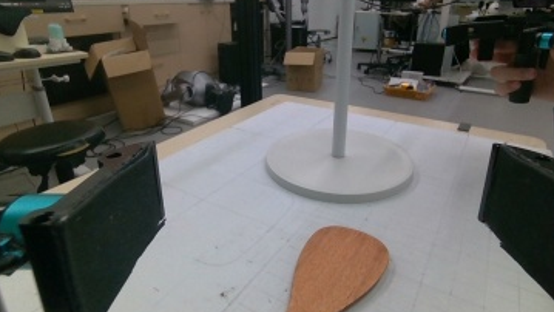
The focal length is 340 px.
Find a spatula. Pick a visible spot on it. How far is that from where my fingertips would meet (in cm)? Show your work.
Where the fingertips would meet: at (315, 159), depth ≈ 11.4 cm
Spatula: at (337, 272), depth ≈ 29.0 cm
Forward = object depth - fingertip depth = 29.0 - 11.4 = 17.6 cm
Right of the fingertips ≈ 3.4 cm
Down from the fingertips ≈ 11.0 cm
Total distance = √(forward² + right² + down²) = √(17.6² + 3.4² + 11.0²) = 21.0 cm
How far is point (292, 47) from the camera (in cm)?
413.8
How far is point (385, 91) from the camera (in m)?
3.057
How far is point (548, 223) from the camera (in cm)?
7.2
